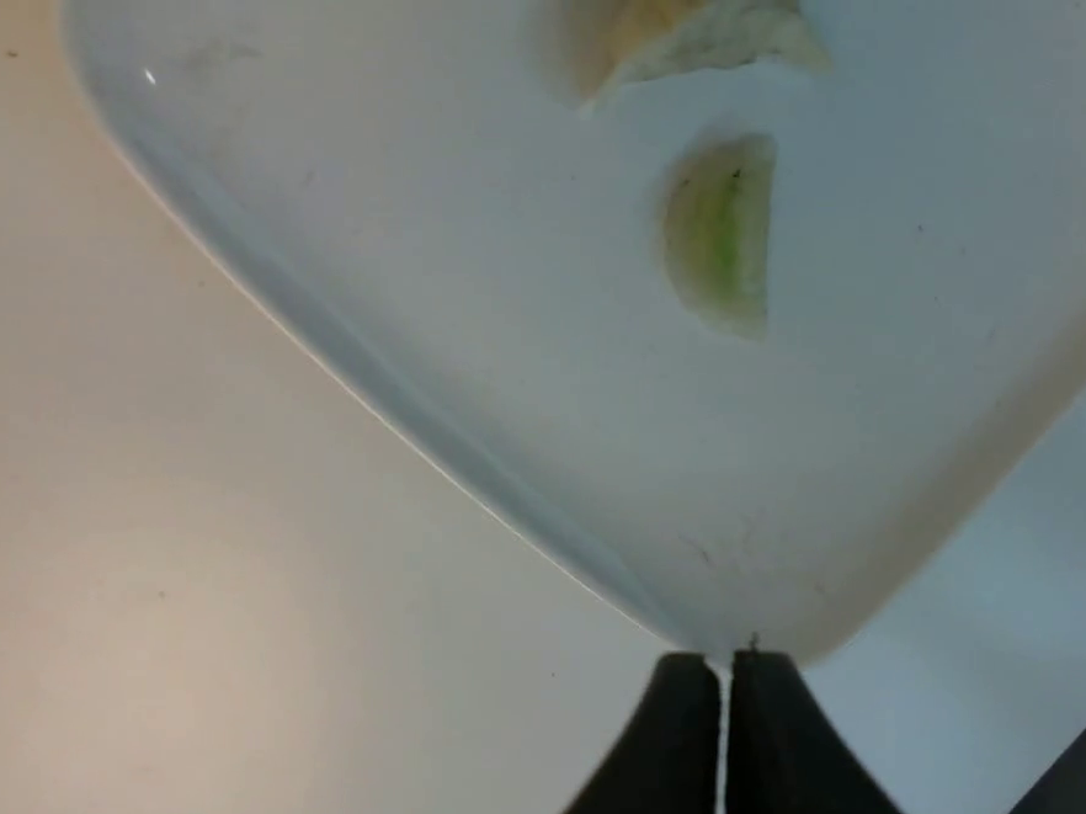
> Would you mind estimating how wide the pale green dumpling @ [717, 217] is? Reply in plain English.
That'd be about 2.5 cm.
> Tell me the actual length of the pale green dumpling @ [717, 217]. Reply in plain English.
Probably 4.4 cm.
